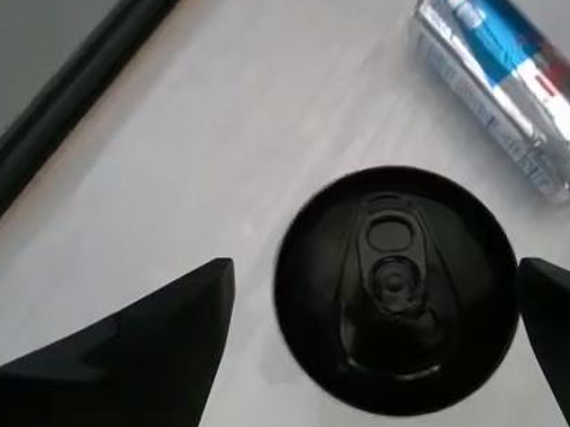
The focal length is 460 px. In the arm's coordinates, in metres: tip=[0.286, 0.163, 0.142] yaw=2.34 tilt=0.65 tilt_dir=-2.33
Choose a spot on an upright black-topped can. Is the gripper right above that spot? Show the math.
Upright black-topped can: pixel (395, 289)
Going straight down, the gripper lands at: (371, 276)
Error right in the picture ≈ 0.004 m
Error up in the picture ≈ -0.004 m
Picture right, in the arm's axes = (cos(yaw), sin(yaw)) = (cos(2.34), sin(2.34)) = (-0.696, 0.718)
Picture up, in the arm's axes = (-sin(yaw), cos(yaw)) = (-0.718, -0.696)
Move = error right × picture right + error up × picture up = 0.004 × (-0.696, 0.718) + (-0.004) × (-0.718, -0.696) = (0.000, 0.006) m
Goal = tip + move = (0.286, 0.163) + (0.000, 0.006) = (0.286, 0.169) m
Distance to move = √(0.000² + 0.006²) = 0.006 m
Lined up (within 0.02 m)? 0.006 < 0.02, so yes
